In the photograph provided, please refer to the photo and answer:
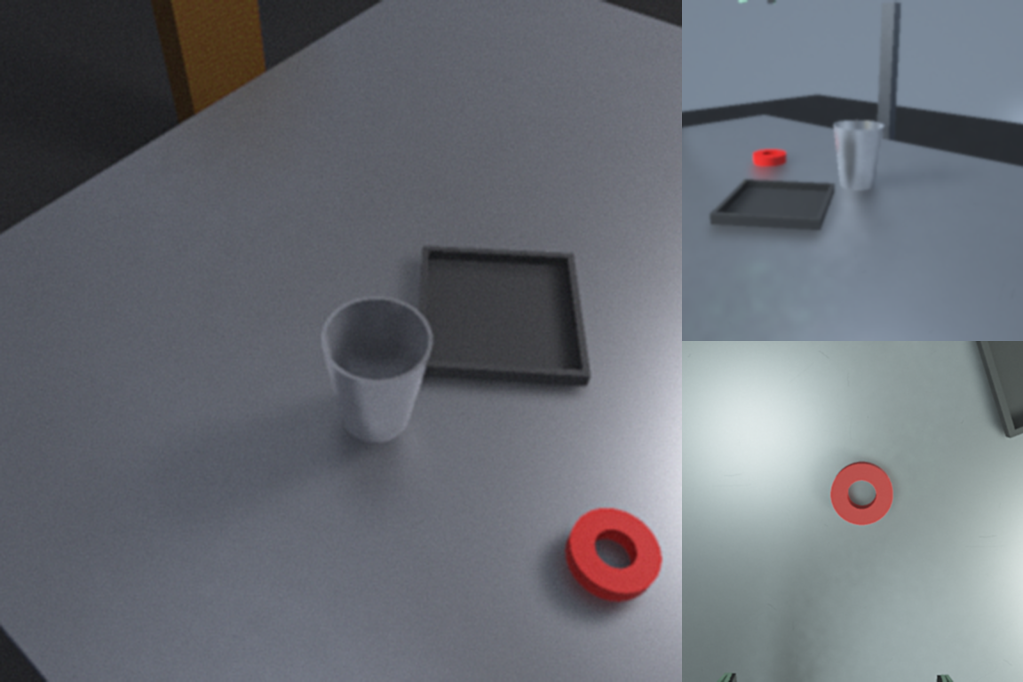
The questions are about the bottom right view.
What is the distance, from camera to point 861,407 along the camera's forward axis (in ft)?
1.47

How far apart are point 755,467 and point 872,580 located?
18.9 cm

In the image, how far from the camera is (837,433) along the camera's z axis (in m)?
0.46

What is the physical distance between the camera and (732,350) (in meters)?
0.44

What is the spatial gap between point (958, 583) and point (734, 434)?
30.9 centimetres

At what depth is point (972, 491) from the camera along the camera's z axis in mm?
467

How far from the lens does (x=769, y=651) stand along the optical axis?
530 mm

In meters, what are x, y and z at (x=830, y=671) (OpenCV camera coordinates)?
(-0.028, 0.204, 0.533)

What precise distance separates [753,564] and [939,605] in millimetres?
228

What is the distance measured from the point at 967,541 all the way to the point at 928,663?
0.541ft

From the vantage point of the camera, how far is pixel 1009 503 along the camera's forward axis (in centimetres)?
46.9

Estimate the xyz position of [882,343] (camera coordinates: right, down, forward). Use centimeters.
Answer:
(3.1, -17.4, 43.2)

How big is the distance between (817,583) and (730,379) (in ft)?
0.82

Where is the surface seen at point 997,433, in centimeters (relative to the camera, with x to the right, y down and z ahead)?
(15.6, -8.3, 45.0)

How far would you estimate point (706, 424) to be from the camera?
0.46 metres

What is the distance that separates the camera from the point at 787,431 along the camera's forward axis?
1.507 ft

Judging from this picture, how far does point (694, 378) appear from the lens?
0.45 meters
